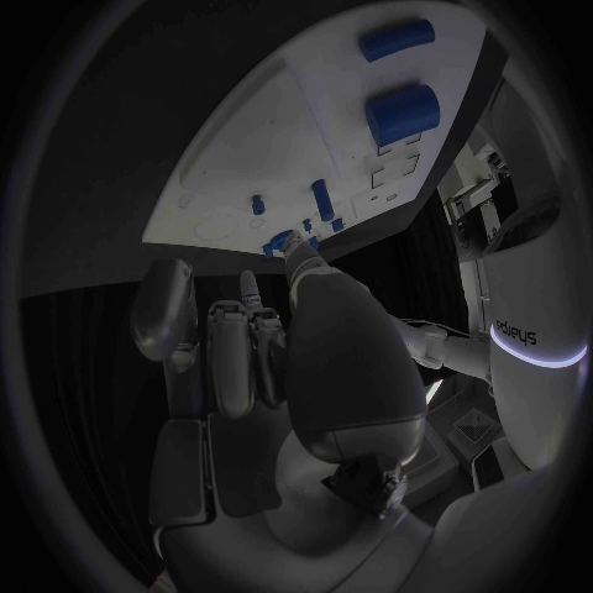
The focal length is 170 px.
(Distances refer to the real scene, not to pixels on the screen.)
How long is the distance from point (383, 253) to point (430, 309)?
0.59 m

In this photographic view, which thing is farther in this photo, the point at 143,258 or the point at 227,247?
the point at 227,247

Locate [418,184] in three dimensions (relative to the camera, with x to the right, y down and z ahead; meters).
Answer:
(0.250, -0.176, 0.247)

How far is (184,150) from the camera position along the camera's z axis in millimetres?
99

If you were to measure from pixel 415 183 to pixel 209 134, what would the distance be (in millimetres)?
342

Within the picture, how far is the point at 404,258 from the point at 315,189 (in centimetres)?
148.3

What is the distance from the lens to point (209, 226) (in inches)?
8.06

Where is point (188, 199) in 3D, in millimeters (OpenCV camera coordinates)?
(-109, -80, 142)

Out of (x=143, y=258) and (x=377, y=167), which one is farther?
(x=143, y=258)

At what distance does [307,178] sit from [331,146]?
0.04 meters

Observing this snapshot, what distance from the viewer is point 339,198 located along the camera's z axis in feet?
0.81

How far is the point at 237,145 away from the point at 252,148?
0.01 metres

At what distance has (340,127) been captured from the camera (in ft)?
0.40

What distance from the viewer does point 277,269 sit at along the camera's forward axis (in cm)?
61.1

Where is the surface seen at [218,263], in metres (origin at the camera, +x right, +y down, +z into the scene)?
(-0.169, -0.057, 0.353)

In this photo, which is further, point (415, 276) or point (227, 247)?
point (415, 276)

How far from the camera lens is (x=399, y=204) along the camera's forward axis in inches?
12.64

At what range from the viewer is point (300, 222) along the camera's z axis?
30.0 centimetres

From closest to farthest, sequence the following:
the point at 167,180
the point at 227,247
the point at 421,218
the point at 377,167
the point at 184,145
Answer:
the point at 184,145
the point at 167,180
the point at 377,167
the point at 227,247
the point at 421,218

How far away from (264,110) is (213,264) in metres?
0.31

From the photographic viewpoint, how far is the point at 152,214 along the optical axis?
0.445 feet

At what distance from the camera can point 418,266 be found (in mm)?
1201

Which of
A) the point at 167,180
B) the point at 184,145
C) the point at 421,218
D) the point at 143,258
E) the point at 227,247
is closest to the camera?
the point at 184,145
